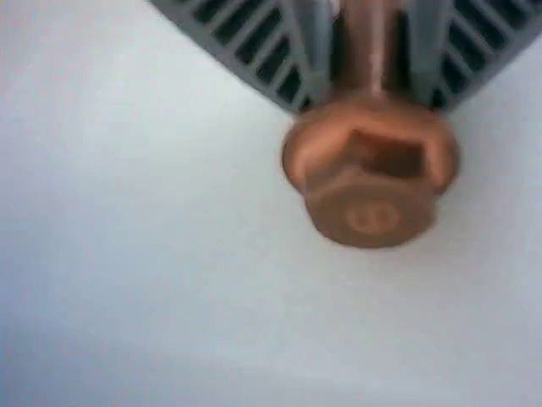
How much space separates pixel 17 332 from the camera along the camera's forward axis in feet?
0.435

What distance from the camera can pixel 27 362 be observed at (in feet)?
0.452

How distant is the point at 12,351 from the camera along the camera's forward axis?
0.135 m

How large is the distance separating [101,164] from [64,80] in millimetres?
25

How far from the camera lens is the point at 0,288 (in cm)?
12.5

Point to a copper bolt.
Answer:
(370, 174)

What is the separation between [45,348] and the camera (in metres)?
0.137

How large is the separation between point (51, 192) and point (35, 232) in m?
0.015

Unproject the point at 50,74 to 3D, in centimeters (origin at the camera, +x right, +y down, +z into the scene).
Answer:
(-6.1, -3.5, 10.5)

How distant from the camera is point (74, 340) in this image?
13.8cm

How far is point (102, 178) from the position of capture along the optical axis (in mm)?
118

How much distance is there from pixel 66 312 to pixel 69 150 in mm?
58

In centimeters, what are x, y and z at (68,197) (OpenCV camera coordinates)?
(-6.2, -0.2, 11.8)

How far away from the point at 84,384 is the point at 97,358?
0.014m

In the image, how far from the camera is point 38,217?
0.119 m
